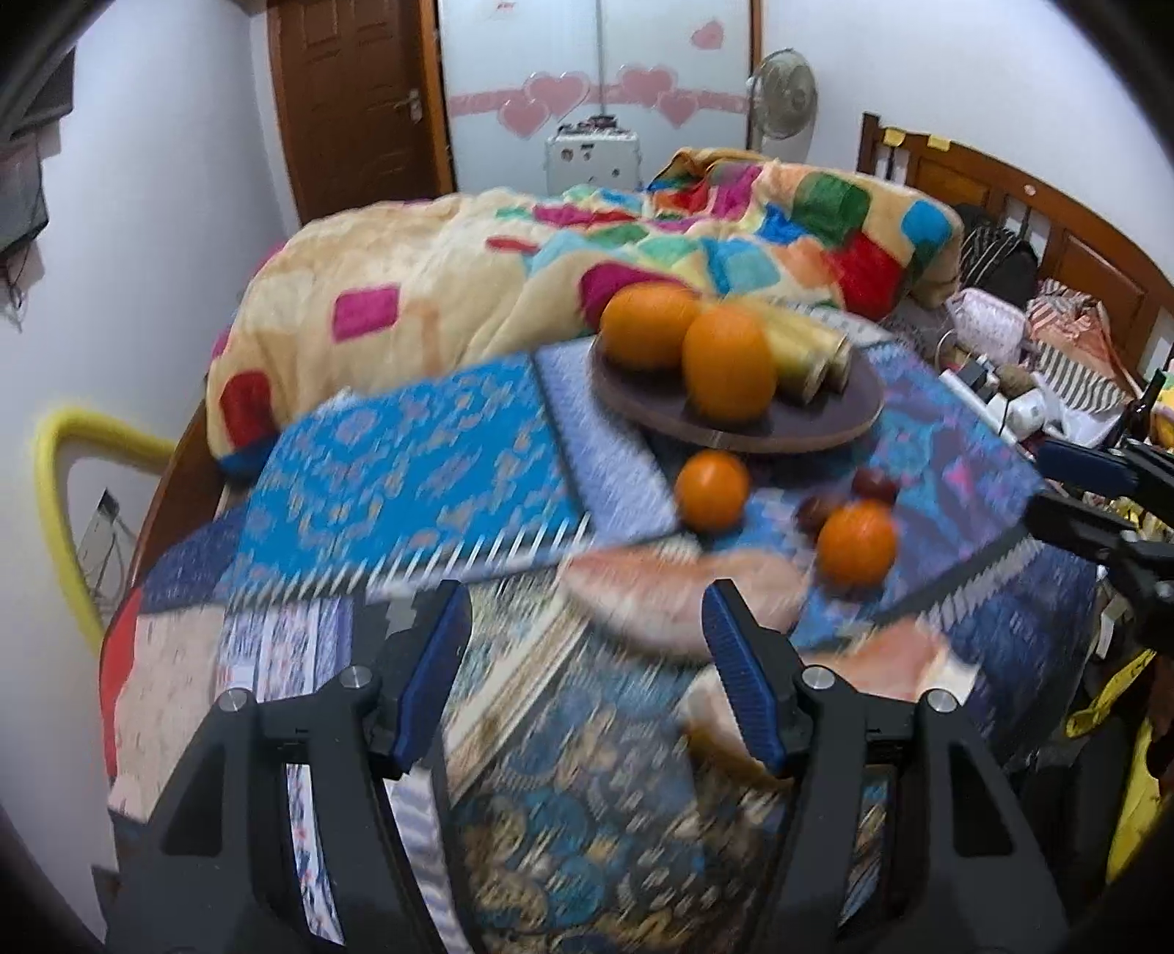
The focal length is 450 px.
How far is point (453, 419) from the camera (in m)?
0.277
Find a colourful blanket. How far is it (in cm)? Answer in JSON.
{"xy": [385, 296], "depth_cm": 48.9}
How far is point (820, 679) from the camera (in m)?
0.071
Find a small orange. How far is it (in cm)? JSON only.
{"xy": [711, 481], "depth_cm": 19.0}
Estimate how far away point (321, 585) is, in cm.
18.9
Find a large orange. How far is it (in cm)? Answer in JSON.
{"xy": [727, 365], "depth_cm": 21.1}
